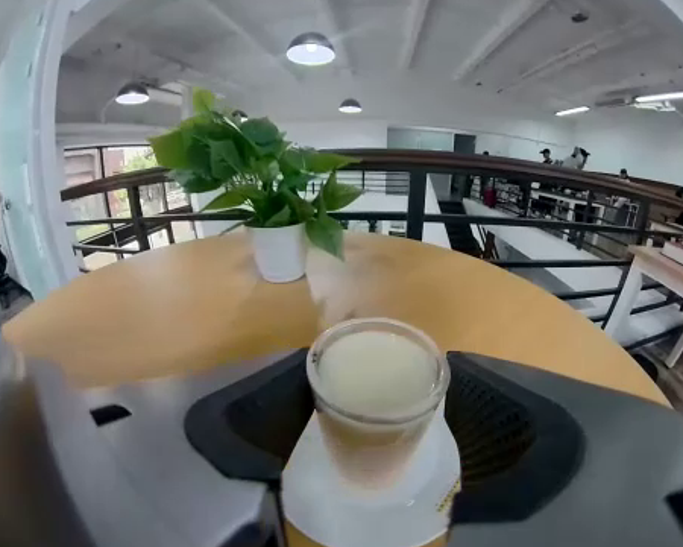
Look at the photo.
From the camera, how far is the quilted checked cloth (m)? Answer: Not in view.
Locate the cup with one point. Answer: column 375, row 385
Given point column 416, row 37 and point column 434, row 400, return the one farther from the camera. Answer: point column 416, row 37
